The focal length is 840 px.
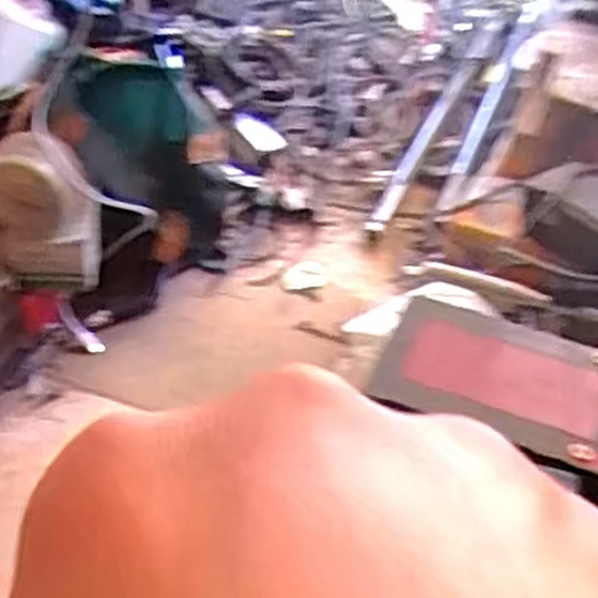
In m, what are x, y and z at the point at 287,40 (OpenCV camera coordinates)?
(-0.015, -0.336, 1.127)

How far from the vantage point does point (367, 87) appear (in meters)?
1.16

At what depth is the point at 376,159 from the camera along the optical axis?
108.9 cm

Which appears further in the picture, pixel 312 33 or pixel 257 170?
pixel 312 33

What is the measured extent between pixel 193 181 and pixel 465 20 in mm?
614

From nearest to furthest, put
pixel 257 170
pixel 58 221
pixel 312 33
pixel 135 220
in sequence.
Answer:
1. pixel 58 221
2. pixel 135 220
3. pixel 257 170
4. pixel 312 33

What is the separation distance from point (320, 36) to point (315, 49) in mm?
21

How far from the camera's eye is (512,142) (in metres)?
0.97

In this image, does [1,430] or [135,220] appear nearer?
[1,430]

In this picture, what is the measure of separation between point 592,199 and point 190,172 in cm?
38.7

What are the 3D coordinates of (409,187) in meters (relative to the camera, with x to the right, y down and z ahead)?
(0.137, -0.138, 1.061)

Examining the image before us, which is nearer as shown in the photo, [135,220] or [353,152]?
[135,220]

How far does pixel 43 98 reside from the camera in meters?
0.83

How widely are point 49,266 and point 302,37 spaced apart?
0.54 metres

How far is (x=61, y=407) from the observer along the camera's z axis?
80.0cm

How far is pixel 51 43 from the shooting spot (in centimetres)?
82.9

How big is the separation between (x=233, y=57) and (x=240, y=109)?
0.195 ft

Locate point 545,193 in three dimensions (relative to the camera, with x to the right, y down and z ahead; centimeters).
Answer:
(23.1, -9.8, 79.7)

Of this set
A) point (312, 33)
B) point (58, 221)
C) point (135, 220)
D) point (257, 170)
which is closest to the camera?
point (58, 221)

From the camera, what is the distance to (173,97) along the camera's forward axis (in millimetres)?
824

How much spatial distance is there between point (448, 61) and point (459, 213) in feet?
1.34

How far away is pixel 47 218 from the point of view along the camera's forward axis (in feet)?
2.48

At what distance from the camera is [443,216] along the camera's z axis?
35.66 inches
